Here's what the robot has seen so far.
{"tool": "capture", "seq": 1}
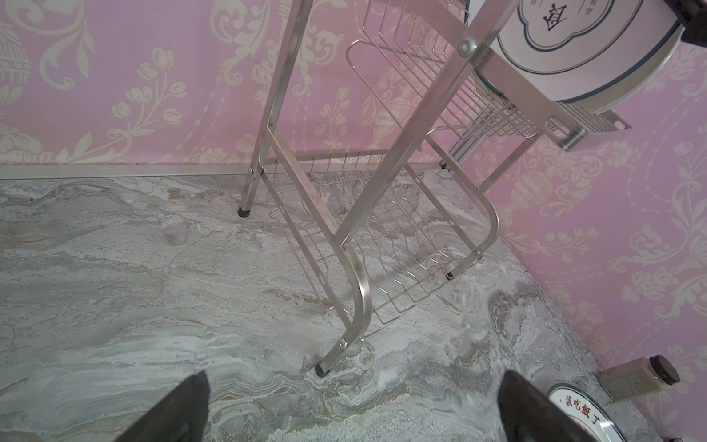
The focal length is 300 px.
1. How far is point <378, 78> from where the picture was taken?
52.4 centimetres.
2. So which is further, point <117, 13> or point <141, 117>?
Point <141, 117>.
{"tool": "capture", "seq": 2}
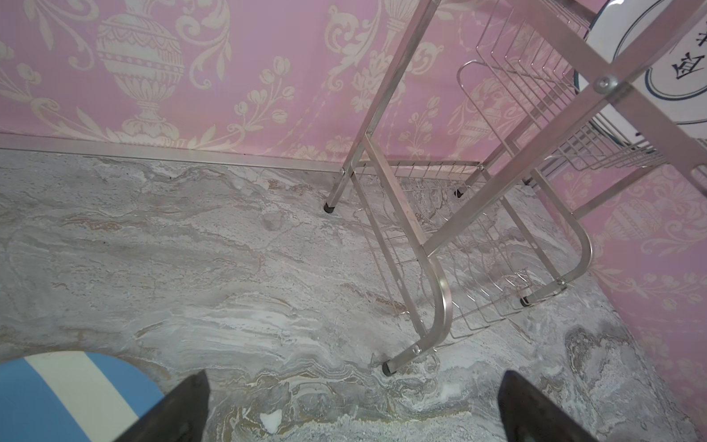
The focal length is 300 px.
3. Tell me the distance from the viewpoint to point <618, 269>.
68.7 centimetres.
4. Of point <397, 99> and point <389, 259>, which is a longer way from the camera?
Point <397, 99>.
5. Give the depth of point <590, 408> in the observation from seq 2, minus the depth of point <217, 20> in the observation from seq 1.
12.8 centimetres.
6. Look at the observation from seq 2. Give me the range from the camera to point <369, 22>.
37.4 centimetres.
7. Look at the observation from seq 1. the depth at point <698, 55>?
52.3 centimetres.
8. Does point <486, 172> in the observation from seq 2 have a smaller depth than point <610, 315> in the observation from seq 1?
Yep.
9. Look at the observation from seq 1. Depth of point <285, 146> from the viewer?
32.6 centimetres.
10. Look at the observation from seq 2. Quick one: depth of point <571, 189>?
76.8 centimetres.
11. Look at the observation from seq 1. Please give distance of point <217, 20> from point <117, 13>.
9.4 centimetres.
